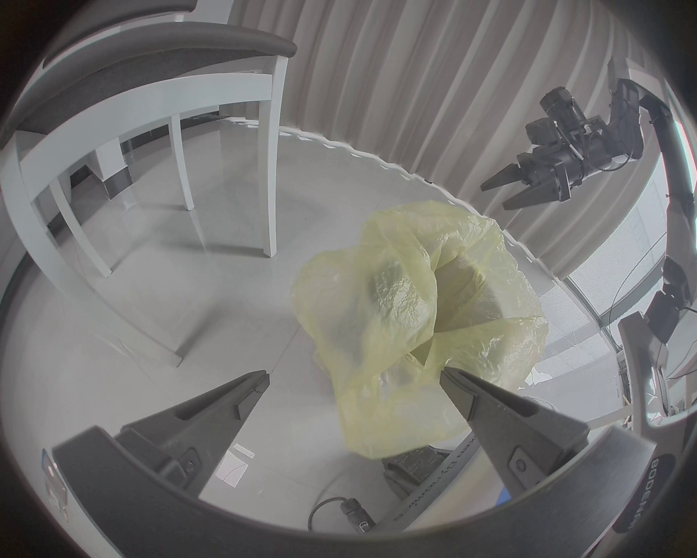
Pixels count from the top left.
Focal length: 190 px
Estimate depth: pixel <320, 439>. 27.3cm.
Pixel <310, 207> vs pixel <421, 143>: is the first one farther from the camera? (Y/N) N.
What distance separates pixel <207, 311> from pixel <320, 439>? 34.1cm.
